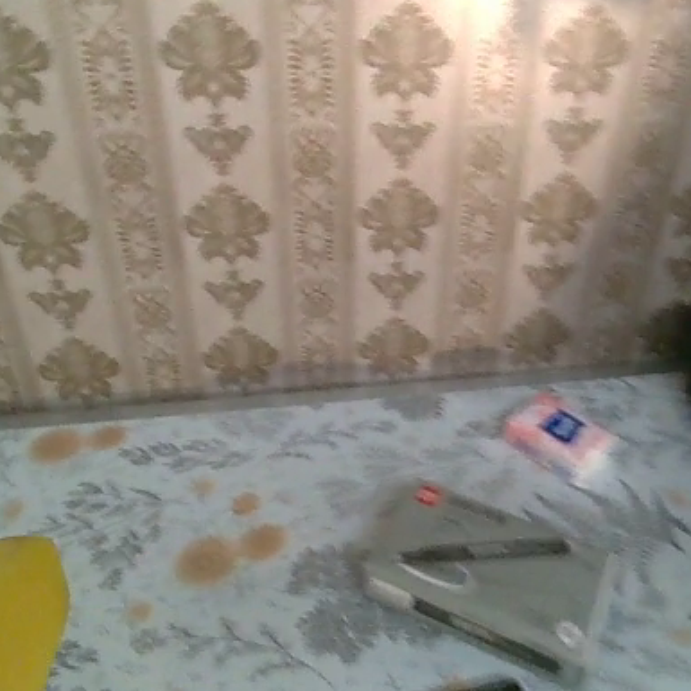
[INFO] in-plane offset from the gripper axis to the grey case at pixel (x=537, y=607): Right 8.3 centimeters, down 28.0 centimeters
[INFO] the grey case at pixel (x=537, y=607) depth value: 42.7 centimeters
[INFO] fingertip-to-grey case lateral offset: Right 8.3 centimeters
